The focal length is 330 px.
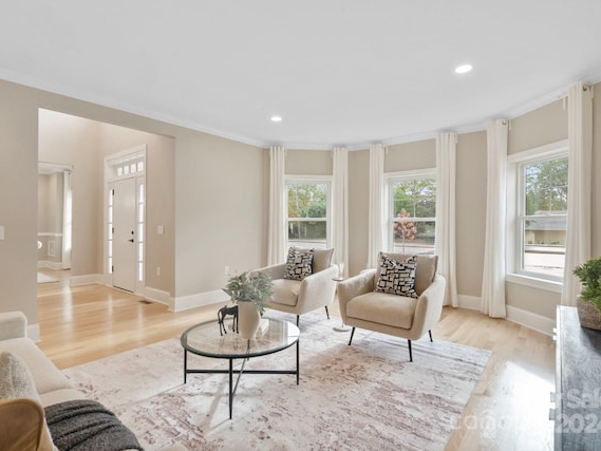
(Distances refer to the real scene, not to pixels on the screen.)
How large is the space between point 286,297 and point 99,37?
2.89 meters

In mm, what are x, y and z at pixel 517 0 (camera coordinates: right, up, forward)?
(1353, 1407, 2074)

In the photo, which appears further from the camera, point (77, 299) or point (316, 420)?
point (77, 299)

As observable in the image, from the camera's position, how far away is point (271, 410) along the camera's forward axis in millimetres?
2163

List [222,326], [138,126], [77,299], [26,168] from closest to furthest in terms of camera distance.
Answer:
[222,326] → [26,168] → [138,126] → [77,299]

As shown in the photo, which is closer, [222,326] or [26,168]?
[222,326]

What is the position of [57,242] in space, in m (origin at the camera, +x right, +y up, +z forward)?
(-6.27, -0.44, 8.45)

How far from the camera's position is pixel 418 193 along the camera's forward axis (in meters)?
5.30

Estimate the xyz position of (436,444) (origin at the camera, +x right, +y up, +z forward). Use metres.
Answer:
(0.76, -1.23, 1.86)

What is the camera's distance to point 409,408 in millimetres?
2210

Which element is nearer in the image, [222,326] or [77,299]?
[222,326]

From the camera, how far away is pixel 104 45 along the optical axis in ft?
8.56

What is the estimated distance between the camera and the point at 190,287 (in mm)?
4690

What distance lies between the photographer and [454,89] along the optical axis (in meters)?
3.41

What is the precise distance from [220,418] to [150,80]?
3.05 meters

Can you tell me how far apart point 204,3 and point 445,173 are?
12.8 ft

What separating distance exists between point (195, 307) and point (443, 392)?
3.40 meters

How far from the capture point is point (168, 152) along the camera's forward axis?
15.2 ft

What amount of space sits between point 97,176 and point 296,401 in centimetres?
606

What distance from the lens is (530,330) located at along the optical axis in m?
3.78

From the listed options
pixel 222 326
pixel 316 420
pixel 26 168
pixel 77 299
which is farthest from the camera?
pixel 77 299

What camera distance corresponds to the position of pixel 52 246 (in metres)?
8.57

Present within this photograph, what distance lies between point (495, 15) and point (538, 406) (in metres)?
2.63
